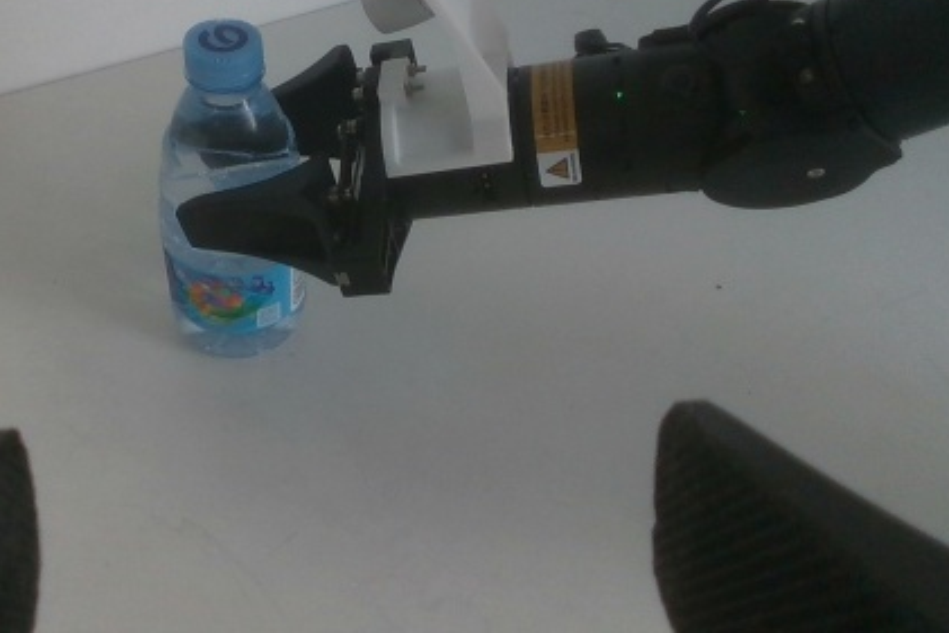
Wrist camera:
Looking at the image, does the printed label at column 555, row 111 sit to the right of the end effector?

Yes

Along the gripper's forward direction, how far do the fingertips have left to the cap at column 224, row 39?

Roughly 29.1 centimetres

Does the cap at column 224, row 39 lie left or right of the jaws?

Left

From this vantage point, how far off is the printed label at column 555, row 111?

Roughly 34.7 centimetres

